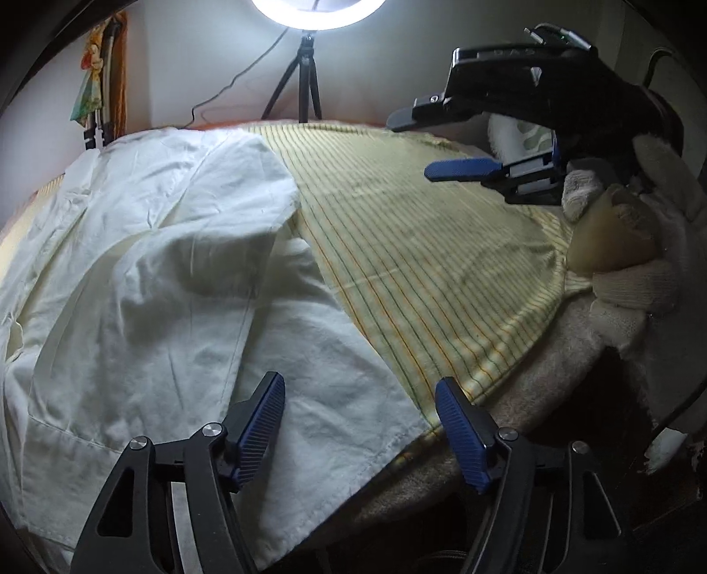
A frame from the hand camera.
Prompt: Roughly how much farther back than the point at (x=132, y=296) is the black tripod at pixel (x=306, y=75)? Tell me briefly.
Response: By about 0.232 m.

Prompt: Looking at this photo, what's the depth of the point at (x=142, y=199)? Tell me briefly.
Response: It's about 0.185 m away.

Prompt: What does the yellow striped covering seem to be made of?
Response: Woven fabric

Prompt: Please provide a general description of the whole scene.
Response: A large white cloth item lies spread over a yellow striped sheet on a raised surface. A lit ring light on a black tripod stands behind it, near a pale wall. Black gripper jaws with blue pads are visible at the bottom, and a gloved hand holds another black gripping device on the right.

Prompt: Between the point at (x=301, y=120) and the yellow striped sheet at pixel (x=424, y=247), what's the distance? Tell me briefly.
Response: About 0.381 m.

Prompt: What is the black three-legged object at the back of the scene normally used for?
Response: Supporting a light or camera

Prompt: Assess if the yellow striped sheet at pixel (x=424, y=247) is at a larger distance from the camera than the white shirt at pixel (x=146, y=273). Write 1 for yes and 0 for no.
Response: 1

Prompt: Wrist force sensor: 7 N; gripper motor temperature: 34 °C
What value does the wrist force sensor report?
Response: 7 N

